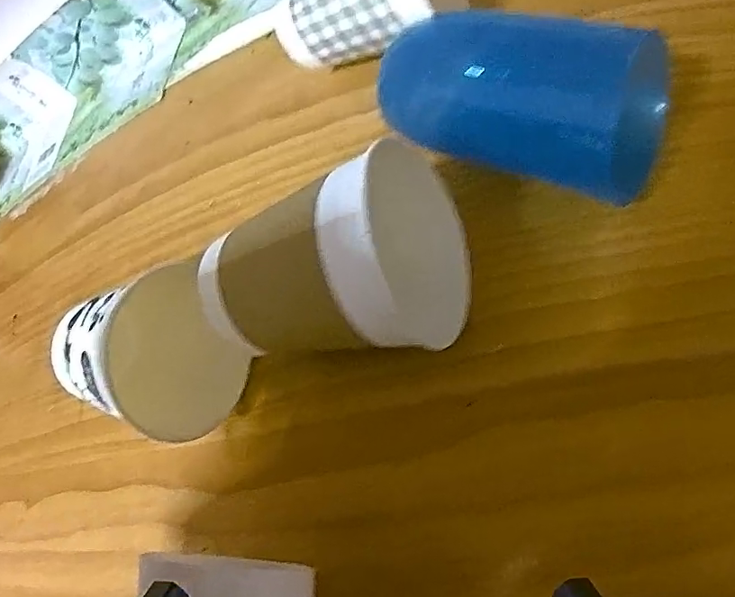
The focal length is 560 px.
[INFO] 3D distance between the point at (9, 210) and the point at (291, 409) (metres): 0.454
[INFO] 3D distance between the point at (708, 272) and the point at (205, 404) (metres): 0.199
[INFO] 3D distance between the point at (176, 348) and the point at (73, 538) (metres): 0.152
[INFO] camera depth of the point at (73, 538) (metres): 0.258
